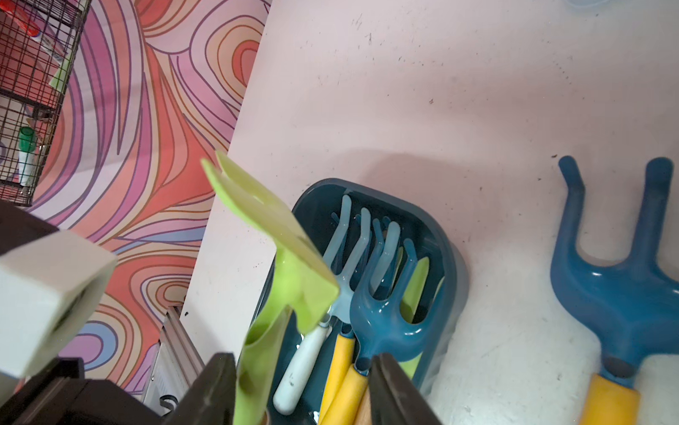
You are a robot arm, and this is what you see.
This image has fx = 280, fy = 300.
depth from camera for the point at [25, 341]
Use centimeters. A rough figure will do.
Roughly 7 centimeters.

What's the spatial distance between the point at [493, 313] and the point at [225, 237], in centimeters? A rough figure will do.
Approximately 42 centimeters.

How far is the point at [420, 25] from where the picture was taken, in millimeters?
Maybe 319 millimeters.

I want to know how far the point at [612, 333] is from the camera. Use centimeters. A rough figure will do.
It's about 17 centimeters away.

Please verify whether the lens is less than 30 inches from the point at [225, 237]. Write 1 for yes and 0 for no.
1

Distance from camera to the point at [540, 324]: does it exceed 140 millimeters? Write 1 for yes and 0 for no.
1

